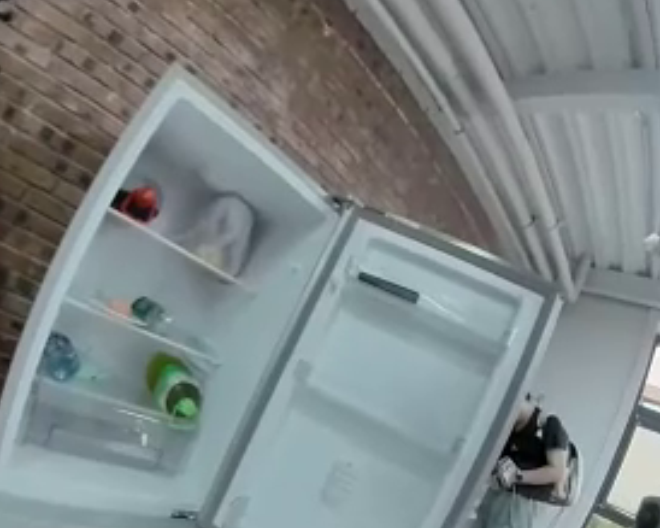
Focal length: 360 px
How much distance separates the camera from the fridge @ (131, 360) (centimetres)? Roughly 97.5 centimetres.
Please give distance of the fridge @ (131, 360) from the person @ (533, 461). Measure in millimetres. Roughly 1813 millimetres.
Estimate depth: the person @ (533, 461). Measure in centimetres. Roughly 145.6 centimetres.
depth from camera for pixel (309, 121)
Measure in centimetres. Roughly 149.2 centimetres.
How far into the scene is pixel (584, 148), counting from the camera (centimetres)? Roughly 181.9 centimetres.
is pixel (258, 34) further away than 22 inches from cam Yep.
